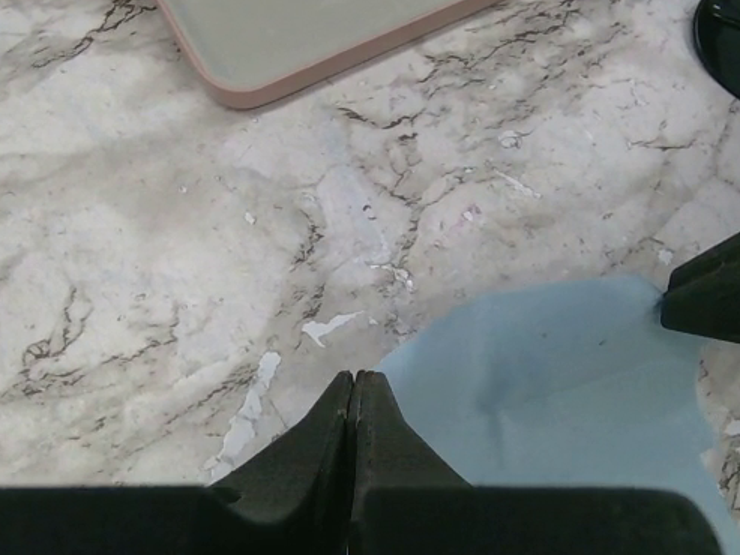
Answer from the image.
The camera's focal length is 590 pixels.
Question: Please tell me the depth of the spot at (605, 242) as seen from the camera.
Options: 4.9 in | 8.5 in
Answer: 8.5 in

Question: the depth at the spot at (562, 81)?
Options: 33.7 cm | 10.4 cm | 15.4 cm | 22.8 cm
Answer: 22.8 cm

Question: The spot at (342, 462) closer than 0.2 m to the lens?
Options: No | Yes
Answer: Yes

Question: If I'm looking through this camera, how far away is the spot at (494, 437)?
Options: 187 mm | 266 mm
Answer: 187 mm

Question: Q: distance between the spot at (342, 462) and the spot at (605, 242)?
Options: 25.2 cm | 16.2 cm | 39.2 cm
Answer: 16.2 cm

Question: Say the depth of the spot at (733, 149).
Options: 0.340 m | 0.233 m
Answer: 0.233 m

